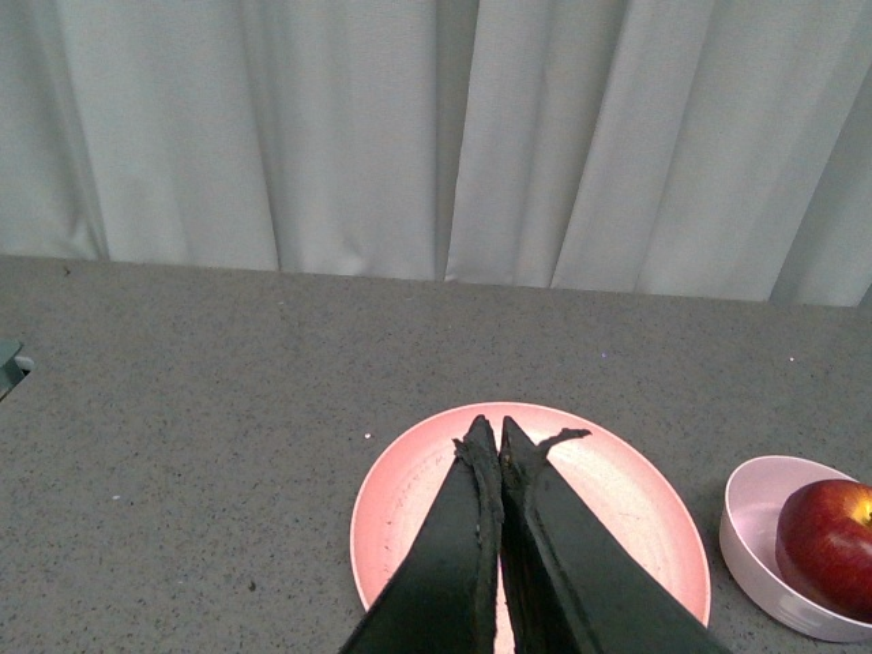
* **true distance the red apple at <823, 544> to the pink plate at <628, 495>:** 4.6 inches.
